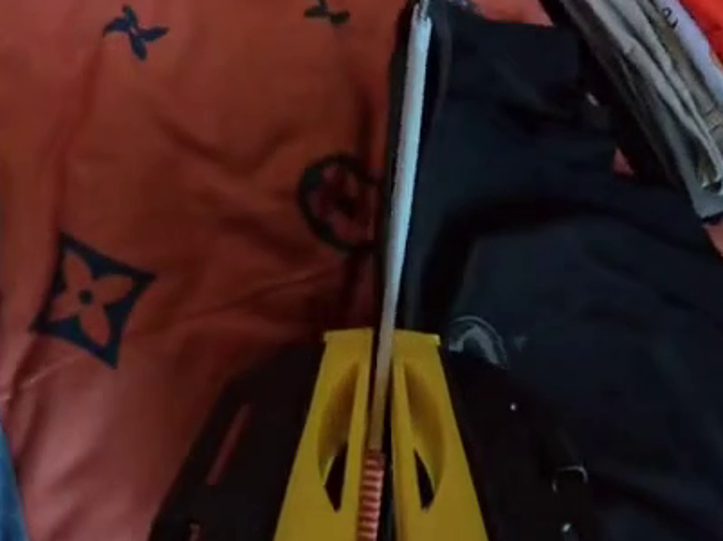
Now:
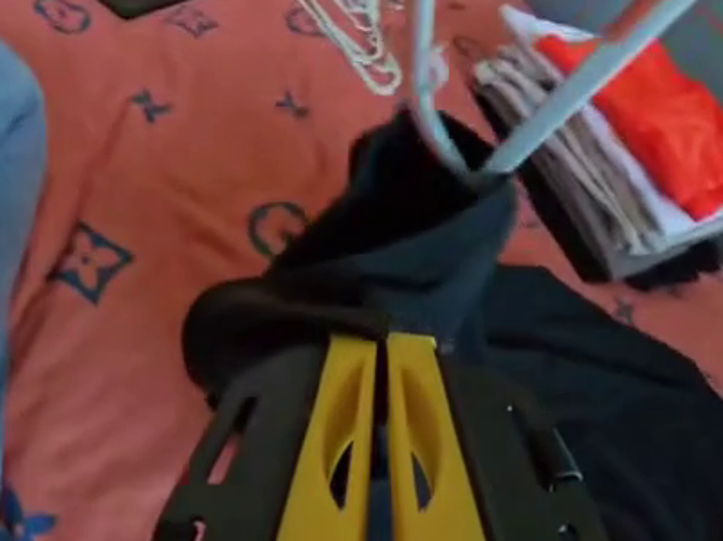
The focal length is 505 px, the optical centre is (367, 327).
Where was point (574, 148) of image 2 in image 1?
[662, 64]
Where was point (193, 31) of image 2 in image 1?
out of view
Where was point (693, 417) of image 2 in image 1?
out of view
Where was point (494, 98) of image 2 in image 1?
out of view
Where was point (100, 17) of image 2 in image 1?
out of view
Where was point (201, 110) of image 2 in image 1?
[206, 27]
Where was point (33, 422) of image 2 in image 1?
out of view
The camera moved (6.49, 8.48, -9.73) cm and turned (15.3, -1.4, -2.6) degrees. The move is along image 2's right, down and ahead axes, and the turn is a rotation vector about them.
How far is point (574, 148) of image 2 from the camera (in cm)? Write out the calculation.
Match in image 1: (662, 64)
Lens distortion: too large to triangulate
Depth by eye ~ 56.5 cm
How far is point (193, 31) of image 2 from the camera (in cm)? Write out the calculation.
Match in image 1: out of view, so can't triangulate
Depth by eye ~ 49.8 cm
